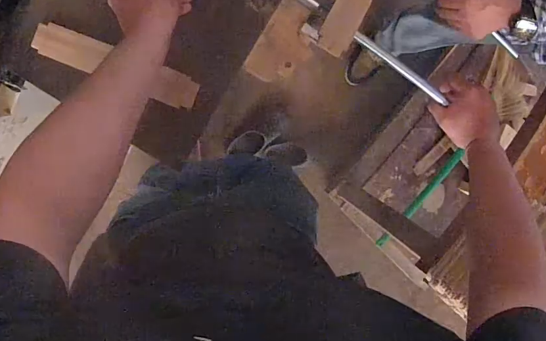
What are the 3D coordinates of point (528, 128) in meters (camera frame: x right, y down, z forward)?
(0.576, -0.079, 0.772)

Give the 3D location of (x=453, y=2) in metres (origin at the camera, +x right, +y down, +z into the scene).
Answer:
(0.295, -0.259, 0.559)

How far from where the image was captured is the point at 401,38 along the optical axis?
124.1 cm

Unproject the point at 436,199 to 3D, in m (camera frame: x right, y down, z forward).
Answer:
(0.609, 0.118, 1.422)

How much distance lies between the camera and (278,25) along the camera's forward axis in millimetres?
526

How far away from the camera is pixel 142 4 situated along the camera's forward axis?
1.382 ft

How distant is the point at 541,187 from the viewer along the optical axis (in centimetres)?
77.6

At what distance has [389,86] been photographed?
140.9 centimetres

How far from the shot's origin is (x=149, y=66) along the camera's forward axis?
0.415 m

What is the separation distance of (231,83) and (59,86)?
34.92 inches

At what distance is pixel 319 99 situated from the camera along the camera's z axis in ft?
4.639

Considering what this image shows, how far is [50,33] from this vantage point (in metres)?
0.467

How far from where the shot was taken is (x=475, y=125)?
550 mm
